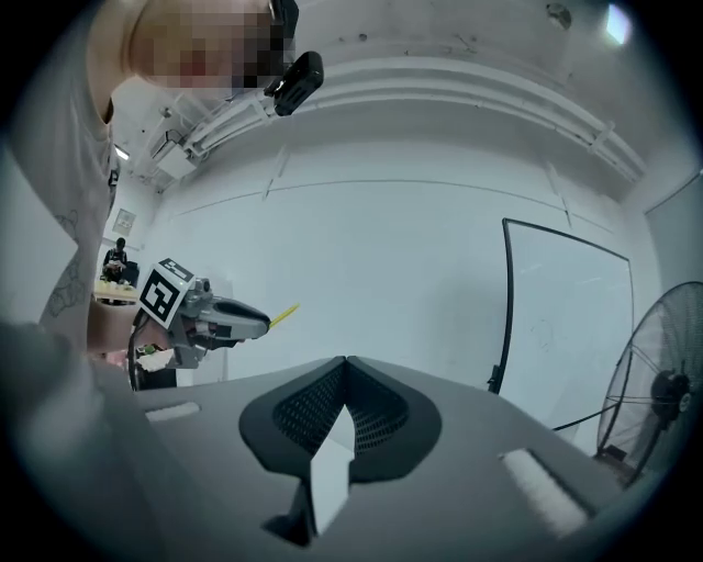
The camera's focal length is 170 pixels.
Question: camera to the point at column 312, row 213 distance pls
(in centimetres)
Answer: Looks like 111.7 centimetres.

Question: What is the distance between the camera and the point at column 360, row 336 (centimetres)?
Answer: Looks like 85.9 centimetres.

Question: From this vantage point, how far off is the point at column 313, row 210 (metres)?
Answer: Its depth is about 1.120 metres.

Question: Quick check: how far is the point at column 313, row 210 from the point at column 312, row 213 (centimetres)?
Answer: About 2.7 centimetres apart.

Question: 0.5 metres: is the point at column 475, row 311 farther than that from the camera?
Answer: Yes.

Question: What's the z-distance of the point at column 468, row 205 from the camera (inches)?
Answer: It's about 33.0 inches away.

